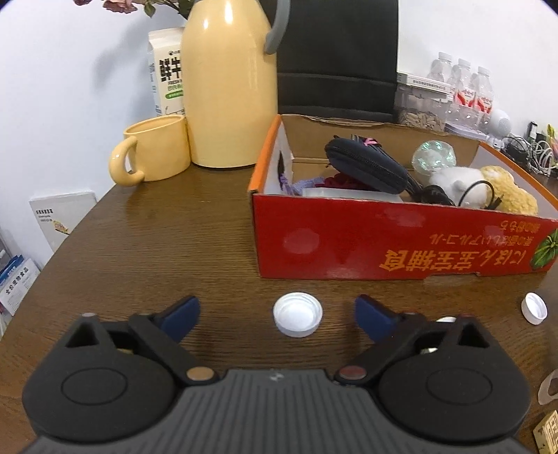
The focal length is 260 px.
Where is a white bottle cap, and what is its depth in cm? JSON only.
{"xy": [298, 318], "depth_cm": 15.2}
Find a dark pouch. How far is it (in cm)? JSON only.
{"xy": [366, 167], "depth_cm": 18.3}
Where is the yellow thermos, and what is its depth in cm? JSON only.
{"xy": [228, 87], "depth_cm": 29.0}
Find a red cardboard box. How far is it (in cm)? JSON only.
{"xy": [400, 244], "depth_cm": 15.9}
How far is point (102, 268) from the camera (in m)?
0.201
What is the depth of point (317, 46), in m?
0.371
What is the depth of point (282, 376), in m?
0.059
